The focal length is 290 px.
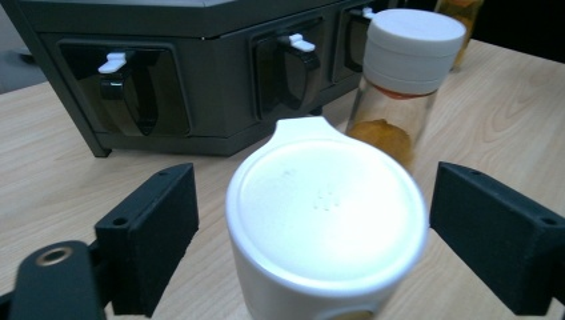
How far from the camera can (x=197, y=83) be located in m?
0.255

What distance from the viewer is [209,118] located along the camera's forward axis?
0.281 metres

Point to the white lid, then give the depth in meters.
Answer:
(327, 215), 0.098 meters

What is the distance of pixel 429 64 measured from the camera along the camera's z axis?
7.79 inches

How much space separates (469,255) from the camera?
87 mm

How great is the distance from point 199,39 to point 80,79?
114 mm

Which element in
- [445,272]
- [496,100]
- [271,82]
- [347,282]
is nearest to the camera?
[347,282]

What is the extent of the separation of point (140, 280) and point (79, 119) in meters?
0.282

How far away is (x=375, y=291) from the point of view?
83mm

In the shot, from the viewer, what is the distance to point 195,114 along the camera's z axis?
278mm

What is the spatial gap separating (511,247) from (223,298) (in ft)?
0.644

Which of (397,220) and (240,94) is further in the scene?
(240,94)

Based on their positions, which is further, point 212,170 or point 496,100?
point 496,100

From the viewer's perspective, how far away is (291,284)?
83mm

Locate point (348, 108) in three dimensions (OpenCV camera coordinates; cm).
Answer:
(9.0, -7.1, 39.7)

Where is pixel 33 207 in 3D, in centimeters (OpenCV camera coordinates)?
(-23.9, 4.5, 27.6)

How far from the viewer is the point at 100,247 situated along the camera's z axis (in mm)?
64

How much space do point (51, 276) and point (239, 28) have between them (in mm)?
228
